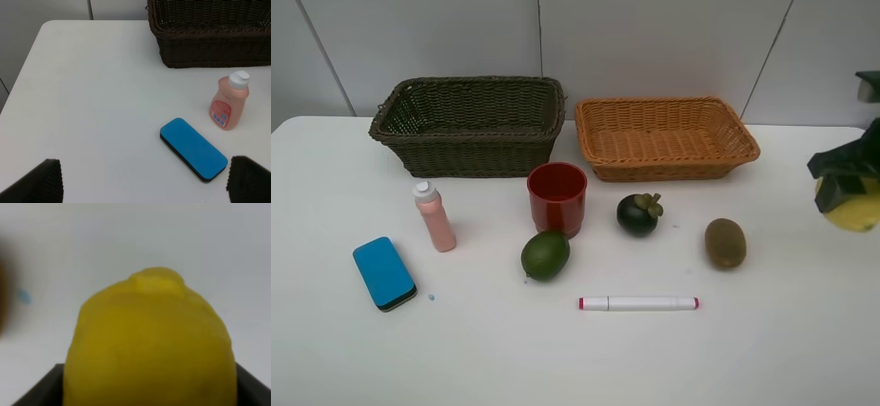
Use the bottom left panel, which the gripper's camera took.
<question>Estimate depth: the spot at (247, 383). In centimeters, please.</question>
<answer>Maybe 11.1 centimeters.</answer>
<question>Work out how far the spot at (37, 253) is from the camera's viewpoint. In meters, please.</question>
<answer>Estimated at 0.227 meters.</answer>
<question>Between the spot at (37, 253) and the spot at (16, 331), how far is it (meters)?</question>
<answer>Around 0.063 meters.</answer>
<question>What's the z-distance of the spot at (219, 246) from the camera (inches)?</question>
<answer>Looks like 9.3 inches.</answer>
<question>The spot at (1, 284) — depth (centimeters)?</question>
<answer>Its depth is about 19.9 centimeters.</answer>
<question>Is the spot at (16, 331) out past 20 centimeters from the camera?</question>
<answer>yes</answer>
